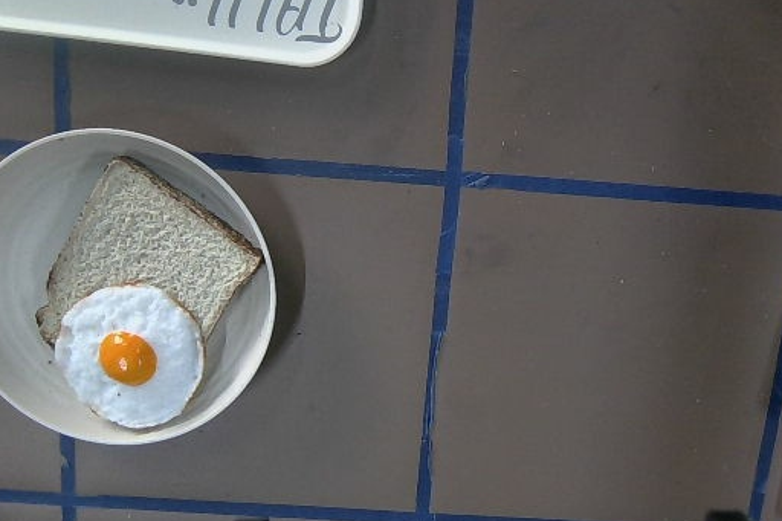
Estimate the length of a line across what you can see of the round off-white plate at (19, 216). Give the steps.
Real size: about 19.8 cm
Opposite edges: (42, 424), (179, 149)
Size in the image = sqrt((179 - 42)^2 + (424 - 149)^2) = 307 px
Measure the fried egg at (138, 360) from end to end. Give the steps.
Real size: about 9.1 cm
Opposite edges: (79, 301), (183, 406)
Size in the image = sqrt((183 - 79)^2 + (406 - 301)^2) = 148 px
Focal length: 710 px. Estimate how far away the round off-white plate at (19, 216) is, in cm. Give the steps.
Depth = focal length * real size / size in the image = 710 * 19.8 / 307 = 45.8 cm
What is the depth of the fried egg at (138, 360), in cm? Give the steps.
Depth = focal length * real size / size in the image = 710 * 9.1 / 148 = 43.7 cm
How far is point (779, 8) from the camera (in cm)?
43.9
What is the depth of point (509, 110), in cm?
44.7
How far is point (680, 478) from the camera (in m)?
0.500
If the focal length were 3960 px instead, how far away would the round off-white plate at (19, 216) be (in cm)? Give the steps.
Depth = focal length * real size / size in the image = 3960 * 19.8 / 307 = 255.4 cm
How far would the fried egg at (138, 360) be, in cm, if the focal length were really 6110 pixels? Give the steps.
Depth = focal length * real size / size in the image = 6110 * 9.1 / 148 = 375.7 cm
